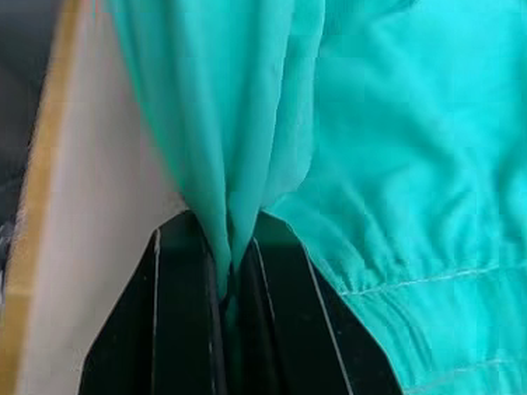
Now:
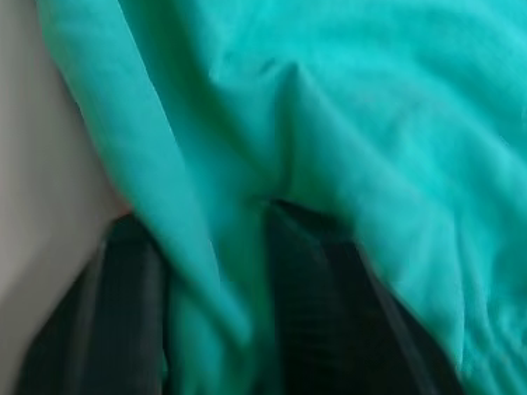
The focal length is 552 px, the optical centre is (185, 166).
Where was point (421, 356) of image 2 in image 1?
on the gripper
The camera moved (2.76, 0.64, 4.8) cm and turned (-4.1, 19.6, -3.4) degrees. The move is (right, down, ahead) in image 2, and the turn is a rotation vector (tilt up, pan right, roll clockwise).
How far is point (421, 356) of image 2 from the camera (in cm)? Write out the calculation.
Same point in image 1: it moves with the camera, so can't triangulate
Depth ≈ 6.5 cm
